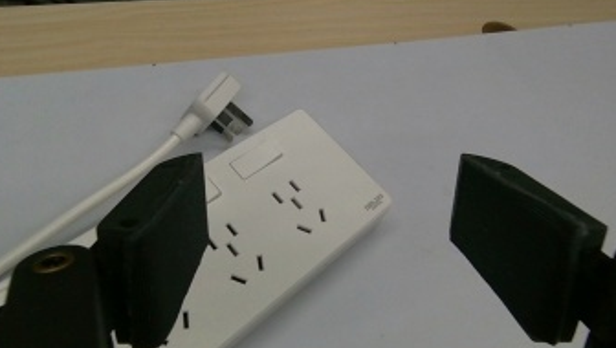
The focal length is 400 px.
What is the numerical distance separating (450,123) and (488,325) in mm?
149

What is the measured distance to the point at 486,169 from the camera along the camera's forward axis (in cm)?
9.4

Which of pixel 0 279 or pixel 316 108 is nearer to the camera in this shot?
pixel 0 279

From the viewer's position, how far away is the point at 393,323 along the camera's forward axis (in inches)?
8.69

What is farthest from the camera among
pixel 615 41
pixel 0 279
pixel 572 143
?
pixel 615 41

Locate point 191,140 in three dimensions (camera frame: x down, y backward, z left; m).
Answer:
(-0.022, -0.259, 0.076)

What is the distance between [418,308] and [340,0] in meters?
0.306

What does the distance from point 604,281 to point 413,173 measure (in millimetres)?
206

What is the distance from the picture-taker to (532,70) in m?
0.357

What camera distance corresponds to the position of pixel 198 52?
331mm

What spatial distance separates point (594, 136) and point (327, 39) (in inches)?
9.47

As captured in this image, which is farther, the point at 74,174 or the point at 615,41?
the point at 615,41

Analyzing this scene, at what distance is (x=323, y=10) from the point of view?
1.269ft

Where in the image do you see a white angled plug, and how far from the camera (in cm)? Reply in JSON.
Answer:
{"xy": [215, 110], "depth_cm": 23.7}

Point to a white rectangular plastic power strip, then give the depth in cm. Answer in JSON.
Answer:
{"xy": [283, 233], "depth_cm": 21.2}

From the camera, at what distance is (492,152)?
0.298 meters

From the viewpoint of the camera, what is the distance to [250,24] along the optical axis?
1.177 ft

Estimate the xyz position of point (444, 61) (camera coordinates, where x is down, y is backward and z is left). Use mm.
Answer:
(-97, -343, -117)

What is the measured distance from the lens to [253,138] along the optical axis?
0.786ft
